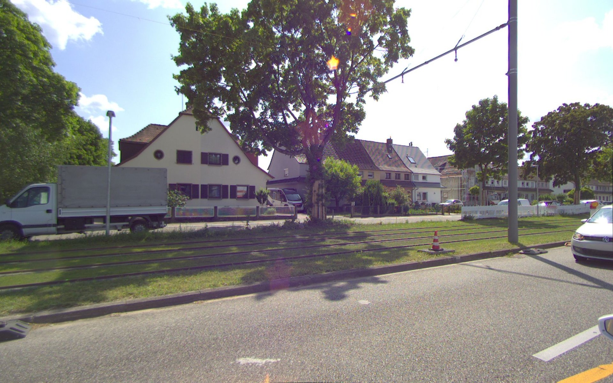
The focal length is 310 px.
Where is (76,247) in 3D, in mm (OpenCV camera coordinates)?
(-7060, 1572, 9565)

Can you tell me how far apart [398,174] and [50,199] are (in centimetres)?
4154

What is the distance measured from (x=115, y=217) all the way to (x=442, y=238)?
13.0 metres

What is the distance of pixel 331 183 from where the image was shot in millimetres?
34197

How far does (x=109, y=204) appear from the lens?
494 inches

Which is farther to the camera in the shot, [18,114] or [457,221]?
[457,221]

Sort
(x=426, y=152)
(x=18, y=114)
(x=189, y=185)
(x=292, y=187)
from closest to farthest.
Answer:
(x=18, y=114), (x=189, y=185), (x=292, y=187), (x=426, y=152)

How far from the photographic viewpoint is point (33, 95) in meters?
11.1

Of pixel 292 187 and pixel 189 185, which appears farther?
pixel 292 187

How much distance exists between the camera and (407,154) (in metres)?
50.9

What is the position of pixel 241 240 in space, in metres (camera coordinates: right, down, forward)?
(-2.42, 1.60, 11.22)

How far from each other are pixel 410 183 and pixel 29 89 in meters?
43.4

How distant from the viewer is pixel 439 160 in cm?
5834

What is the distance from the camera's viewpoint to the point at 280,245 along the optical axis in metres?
9.89

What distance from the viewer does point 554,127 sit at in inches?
1332

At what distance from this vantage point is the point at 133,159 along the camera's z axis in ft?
82.5

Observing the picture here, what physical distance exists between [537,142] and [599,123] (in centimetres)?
731

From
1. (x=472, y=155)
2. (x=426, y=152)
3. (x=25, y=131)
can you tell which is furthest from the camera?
(x=426, y=152)

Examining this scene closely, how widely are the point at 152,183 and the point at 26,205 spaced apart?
413 centimetres

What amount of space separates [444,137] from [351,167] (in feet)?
36.5

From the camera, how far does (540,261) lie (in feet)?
24.9

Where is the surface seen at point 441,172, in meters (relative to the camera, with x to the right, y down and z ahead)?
(23.71, -3.66, 56.21)

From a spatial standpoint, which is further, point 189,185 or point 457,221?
point 189,185
